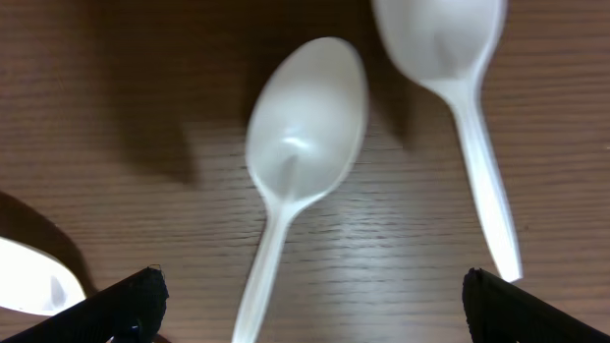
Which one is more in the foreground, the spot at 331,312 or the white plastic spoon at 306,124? The white plastic spoon at 306,124.
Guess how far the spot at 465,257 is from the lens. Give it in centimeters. 14.8 cm.
